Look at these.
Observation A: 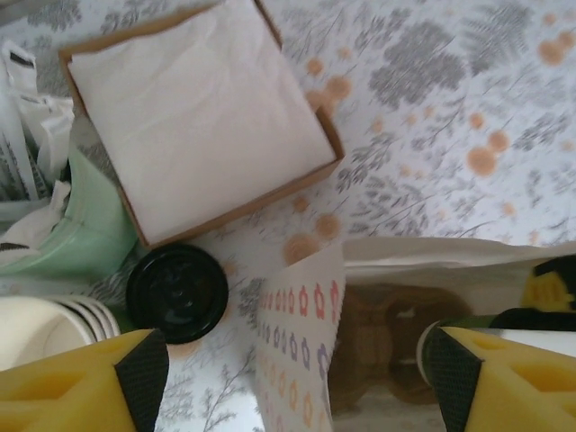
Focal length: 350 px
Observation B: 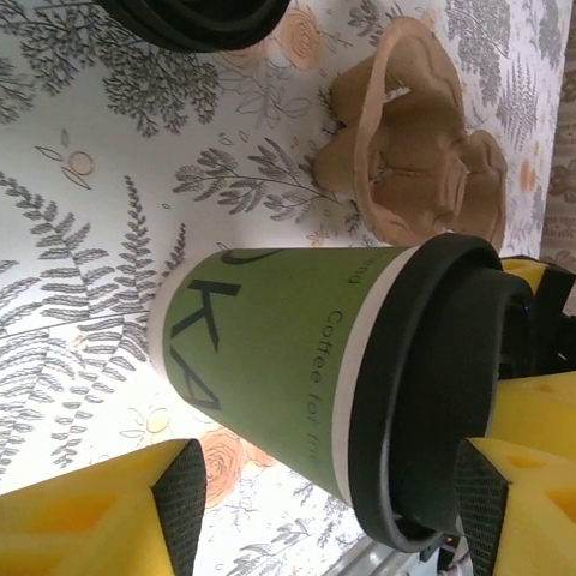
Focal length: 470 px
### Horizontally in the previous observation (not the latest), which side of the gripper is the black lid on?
left

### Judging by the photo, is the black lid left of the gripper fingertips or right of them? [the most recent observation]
right

